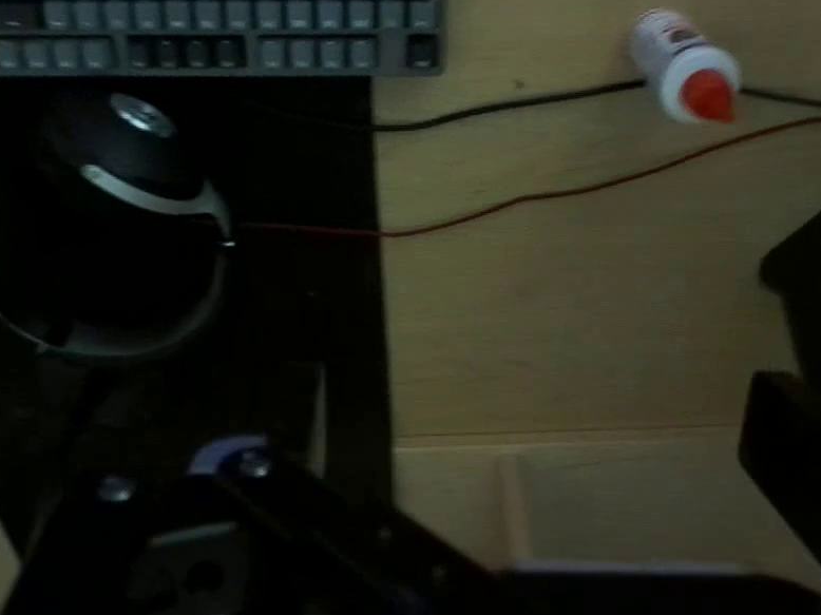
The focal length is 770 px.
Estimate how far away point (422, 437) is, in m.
0.72
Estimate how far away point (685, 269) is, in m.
0.60
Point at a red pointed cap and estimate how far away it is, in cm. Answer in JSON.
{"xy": [705, 94], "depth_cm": 42.1}
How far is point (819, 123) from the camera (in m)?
0.54
